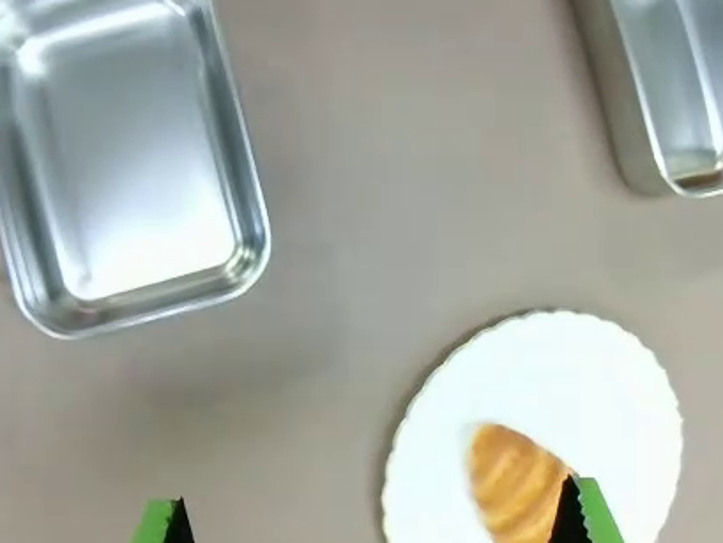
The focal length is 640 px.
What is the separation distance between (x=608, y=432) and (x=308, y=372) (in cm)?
20.9

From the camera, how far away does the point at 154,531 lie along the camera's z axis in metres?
0.116

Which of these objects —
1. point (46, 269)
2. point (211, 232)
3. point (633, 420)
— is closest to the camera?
point (46, 269)

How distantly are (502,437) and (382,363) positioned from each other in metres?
0.087

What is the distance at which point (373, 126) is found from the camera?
14.67 inches

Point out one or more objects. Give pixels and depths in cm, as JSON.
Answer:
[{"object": "golden-brown croissant", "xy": [517, 496], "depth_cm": 36.5}, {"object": "round white plate", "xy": [608, 397], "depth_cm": 40.3}]

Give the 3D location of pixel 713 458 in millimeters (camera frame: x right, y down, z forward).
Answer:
(281, 141, 441)

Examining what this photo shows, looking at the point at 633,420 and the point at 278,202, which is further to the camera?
the point at 633,420

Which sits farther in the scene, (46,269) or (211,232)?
(211,232)

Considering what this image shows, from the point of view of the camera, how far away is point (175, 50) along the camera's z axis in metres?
0.341

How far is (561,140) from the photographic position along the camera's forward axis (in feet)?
1.318

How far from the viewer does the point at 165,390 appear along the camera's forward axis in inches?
13.70

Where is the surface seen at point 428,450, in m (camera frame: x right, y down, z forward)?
(0.041, 0.106, 0.372)

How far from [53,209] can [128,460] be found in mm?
150

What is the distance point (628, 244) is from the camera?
16.35 inches

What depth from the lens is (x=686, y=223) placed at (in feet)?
1.403

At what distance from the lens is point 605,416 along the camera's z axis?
404 mm

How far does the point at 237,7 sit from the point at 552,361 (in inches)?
11.34
